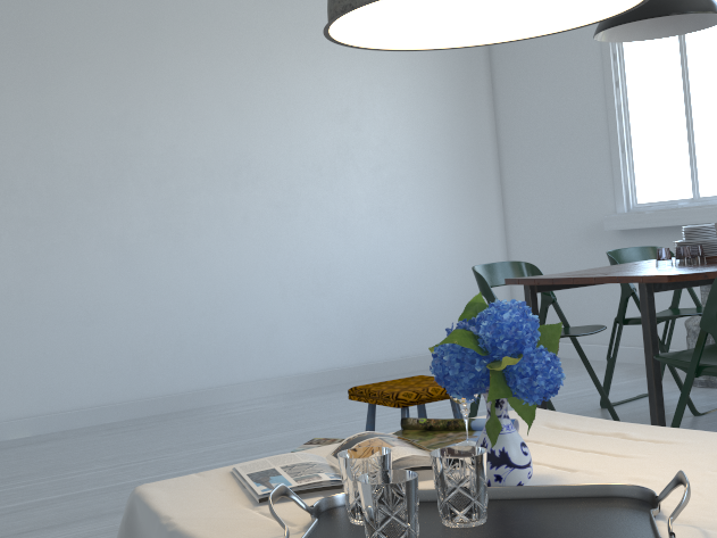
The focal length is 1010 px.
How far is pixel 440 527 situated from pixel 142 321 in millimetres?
6280

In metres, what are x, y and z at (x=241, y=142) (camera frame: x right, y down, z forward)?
(-0.95, -1.03, 8.15)

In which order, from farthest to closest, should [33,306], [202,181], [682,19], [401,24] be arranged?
[202,181], [33,306], [682,19], [401,24]

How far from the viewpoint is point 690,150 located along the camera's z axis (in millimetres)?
7737

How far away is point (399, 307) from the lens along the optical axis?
29.3 feet

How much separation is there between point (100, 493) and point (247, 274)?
124 inches

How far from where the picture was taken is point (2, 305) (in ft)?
23.4

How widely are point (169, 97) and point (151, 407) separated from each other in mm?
2422

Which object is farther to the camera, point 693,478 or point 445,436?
point 445,436

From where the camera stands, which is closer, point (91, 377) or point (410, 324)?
point (91, 377)

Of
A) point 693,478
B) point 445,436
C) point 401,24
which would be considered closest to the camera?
point 693,478

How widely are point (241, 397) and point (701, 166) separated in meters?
3.96

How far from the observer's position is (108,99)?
7.58 m

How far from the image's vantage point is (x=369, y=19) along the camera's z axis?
81.4 inches

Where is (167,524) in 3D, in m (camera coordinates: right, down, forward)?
(-0.36, 0.48, 1.87)

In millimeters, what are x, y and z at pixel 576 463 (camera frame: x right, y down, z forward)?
(439, 392, 2070)

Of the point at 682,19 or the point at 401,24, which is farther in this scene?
the point at 682,19

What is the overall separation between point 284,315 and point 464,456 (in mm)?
6656

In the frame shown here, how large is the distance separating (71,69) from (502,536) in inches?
259

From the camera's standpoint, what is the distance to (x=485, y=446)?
6.02 ft

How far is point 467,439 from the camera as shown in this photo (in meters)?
2.25

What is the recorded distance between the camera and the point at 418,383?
438 centimetres

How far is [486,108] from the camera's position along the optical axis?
949cm
